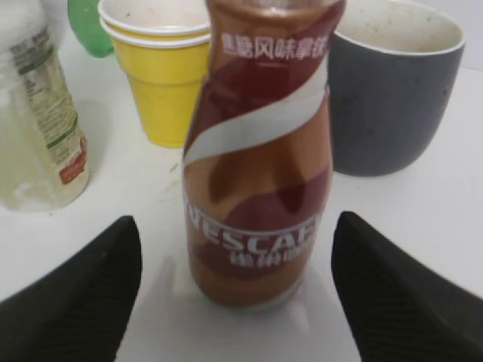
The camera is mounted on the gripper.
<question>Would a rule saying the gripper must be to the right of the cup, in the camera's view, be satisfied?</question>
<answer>no</answer>
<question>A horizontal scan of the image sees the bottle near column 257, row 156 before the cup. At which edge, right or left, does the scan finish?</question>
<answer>right</answer>
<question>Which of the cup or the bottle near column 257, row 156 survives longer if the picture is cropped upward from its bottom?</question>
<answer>the cup</answer>
